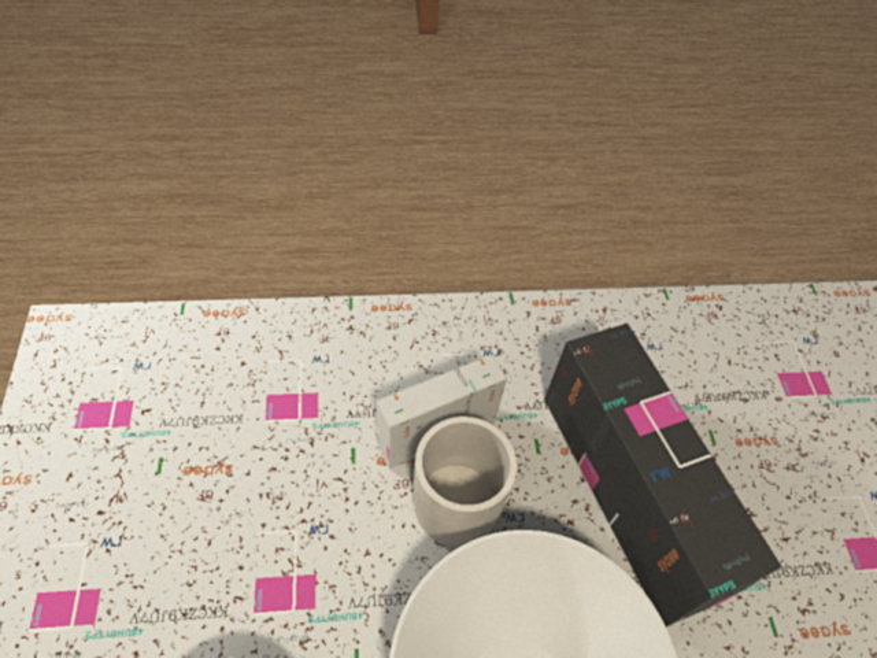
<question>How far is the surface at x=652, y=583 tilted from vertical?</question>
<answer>0 degrees</answer>
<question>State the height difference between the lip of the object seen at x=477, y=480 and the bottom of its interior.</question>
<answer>8.0 centimeters</answer>
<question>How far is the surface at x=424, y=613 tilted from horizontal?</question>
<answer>53 degrees</answer>
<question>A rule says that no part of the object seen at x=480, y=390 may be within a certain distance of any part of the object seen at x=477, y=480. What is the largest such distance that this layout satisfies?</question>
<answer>1.4 centimeters</answer>
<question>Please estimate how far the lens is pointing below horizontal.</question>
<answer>56 degrees</answer>
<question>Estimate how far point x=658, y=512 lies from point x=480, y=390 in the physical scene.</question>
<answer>15.7 centimeters</answer>
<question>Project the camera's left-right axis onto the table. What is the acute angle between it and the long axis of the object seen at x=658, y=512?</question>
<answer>69 degrees</answer>
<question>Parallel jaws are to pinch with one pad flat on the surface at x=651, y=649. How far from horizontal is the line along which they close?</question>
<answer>37 degrees</answer>
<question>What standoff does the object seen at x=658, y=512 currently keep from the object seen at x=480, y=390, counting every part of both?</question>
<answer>5.2 centimeters</answer>
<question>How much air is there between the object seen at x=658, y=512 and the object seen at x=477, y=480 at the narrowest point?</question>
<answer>7.5 centimeters</answer>
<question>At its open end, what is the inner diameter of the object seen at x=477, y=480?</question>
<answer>6.5 centimeters</answer>
